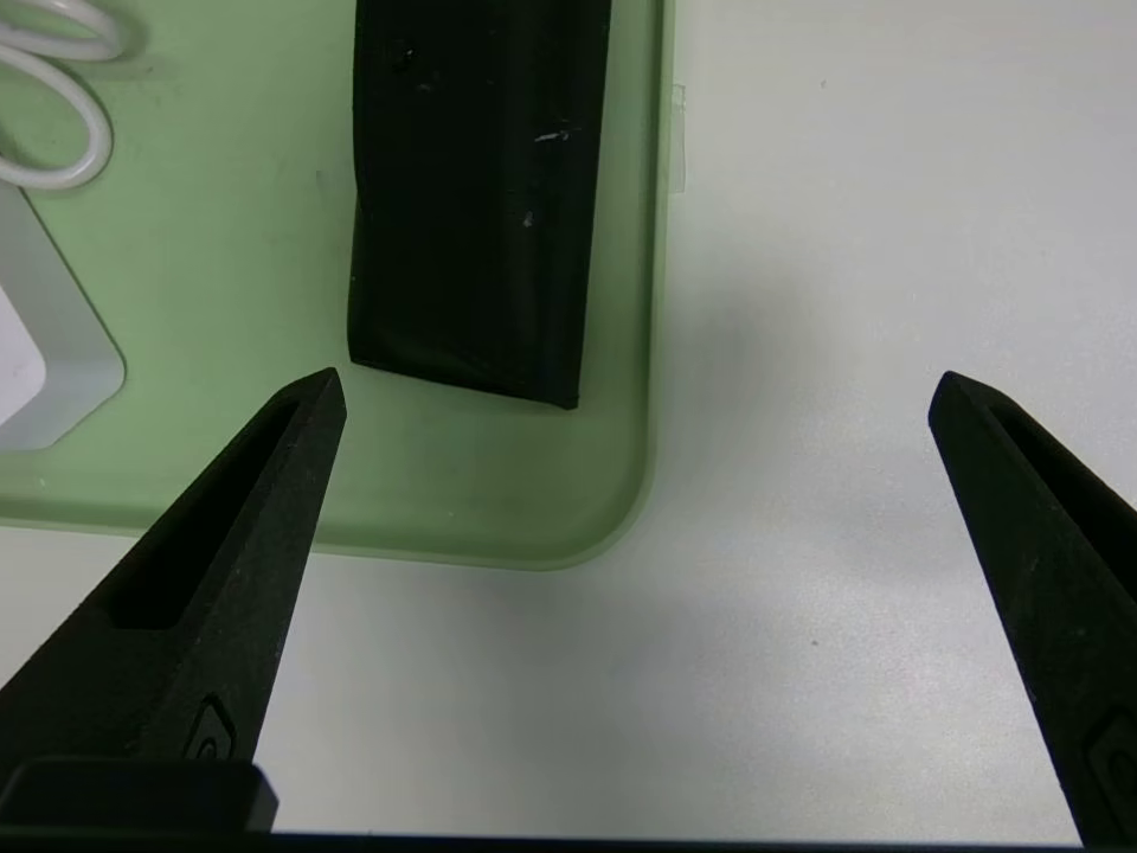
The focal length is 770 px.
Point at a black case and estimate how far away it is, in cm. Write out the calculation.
Location: (473, 190)
Opposite edges: (356, 187), (595, 205)
Size in pixels = √((595 - 356)² + (205 - 187)²) = 240 px
Actual size ≈ 6.4 cm
Depth = focal length × actual size / size in pixels = 770 × 6.4 / 240 = 20.5 cm
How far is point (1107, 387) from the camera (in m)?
0.20
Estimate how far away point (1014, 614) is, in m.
0.09
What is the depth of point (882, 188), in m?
0.21
